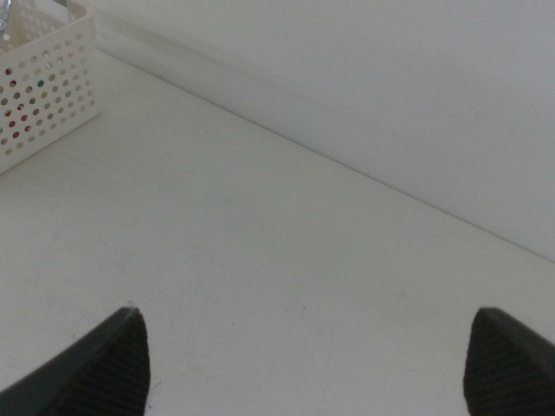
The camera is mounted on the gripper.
> What's the z-distance of the surface at x=236, y=326 from the camera in cm? Return JSON.
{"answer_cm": 50.5}
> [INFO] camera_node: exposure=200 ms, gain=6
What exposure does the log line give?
200 ms
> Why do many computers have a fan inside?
A fan moves air over the hot parts to keep them from overheating.
> Tell me how far into the scene the surface at x=67, y=332 sits, measured from the camera. Give it in cm. Return JSON.
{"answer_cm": 48.4}
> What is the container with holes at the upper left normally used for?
It is normally used for holding and storing small items.
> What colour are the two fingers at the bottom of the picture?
They are black.
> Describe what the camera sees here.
A plain, pale surface fills most of the view, with a lighter wall or panel running diagonally behind it. Part of a basket with round holes is visible at the top left. Two dark gripper fingers reach in from the bottom corners.
> What's the distance from my viewpoint to the white tabletop @ x=256, y=254 in cm? Return JSON.
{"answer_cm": 56.9}
> Please determine how far apart the white tabletop @ x=256, y=254 and the surface at x=355, y=135 are. Give it in cm. Return JSON.
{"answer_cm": 19.6}
